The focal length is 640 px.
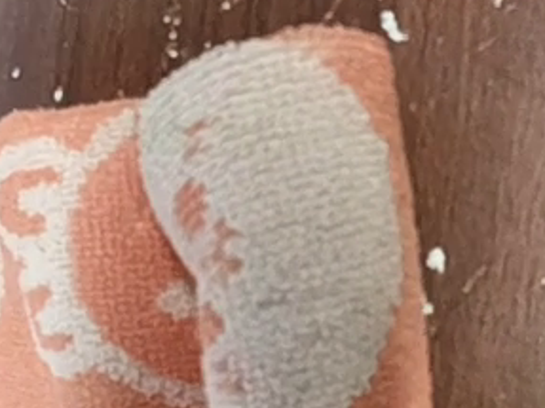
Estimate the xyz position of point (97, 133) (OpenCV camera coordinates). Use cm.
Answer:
(-2.7, -1.1, 9.6)

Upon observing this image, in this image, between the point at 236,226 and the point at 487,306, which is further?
the point at 487,306

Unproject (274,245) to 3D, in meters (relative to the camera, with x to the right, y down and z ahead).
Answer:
(0.000, 0.005, 0.071)

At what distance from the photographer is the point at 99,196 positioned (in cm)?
9.4

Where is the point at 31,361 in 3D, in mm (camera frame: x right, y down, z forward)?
(-42, 27, 104)

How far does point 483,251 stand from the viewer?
0.320ft

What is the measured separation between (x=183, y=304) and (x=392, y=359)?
0.111ft

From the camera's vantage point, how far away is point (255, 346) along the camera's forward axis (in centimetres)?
7.0

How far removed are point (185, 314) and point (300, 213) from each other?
0.030m

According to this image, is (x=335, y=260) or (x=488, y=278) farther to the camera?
(x=488, y=278)

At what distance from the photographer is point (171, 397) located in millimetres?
92

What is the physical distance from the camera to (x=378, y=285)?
0.072 meters

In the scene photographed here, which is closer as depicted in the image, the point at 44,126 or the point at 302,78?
the point at 302,78

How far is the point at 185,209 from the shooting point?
2.99 inches

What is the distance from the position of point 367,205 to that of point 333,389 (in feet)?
0.070

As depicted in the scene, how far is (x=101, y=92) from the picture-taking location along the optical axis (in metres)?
0.128

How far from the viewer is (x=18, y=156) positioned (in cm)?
10.1

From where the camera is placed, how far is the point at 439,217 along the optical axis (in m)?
0.100

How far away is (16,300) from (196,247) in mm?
51

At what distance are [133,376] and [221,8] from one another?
0.069 meters
